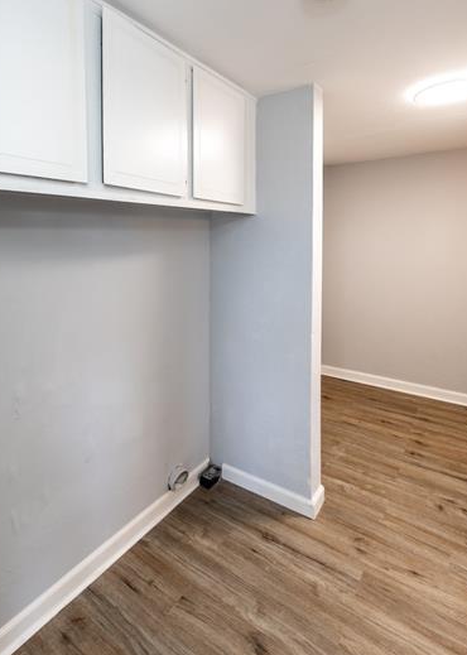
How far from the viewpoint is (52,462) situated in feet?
5.25

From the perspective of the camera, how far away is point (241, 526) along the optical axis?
2.13m

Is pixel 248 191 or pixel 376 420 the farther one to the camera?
pixel 376 420

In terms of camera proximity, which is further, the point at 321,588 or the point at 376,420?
the point at 376,420

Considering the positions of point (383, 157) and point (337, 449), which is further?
point (383, 157)

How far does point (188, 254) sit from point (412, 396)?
2817 millimetres

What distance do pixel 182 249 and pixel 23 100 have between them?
1.19 meters

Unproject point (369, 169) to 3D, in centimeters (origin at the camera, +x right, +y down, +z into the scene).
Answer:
(134, -155, 411)

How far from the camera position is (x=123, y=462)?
1941 millimetres

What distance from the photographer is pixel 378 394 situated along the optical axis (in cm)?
403

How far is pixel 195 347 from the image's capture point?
2.41m

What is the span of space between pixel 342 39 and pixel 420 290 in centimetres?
281

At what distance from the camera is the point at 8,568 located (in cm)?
145

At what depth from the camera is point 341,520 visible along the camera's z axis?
2.18 metres

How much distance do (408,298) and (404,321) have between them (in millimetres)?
227

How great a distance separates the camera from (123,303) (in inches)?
74.1

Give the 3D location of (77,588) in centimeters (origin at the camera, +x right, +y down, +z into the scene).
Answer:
(-67, 113, 169)

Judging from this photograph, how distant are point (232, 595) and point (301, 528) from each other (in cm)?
57

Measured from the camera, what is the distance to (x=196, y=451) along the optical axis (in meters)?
2.48

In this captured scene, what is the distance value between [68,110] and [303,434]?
1.82 metres

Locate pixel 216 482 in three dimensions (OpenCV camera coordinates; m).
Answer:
(-0.11, 0.97, 2.50)

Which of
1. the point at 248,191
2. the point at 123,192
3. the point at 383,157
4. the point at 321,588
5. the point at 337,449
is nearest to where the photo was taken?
the point at 123,192

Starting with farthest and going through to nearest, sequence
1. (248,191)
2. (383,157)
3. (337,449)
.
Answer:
(383,157) > (337,449) > (248,191)
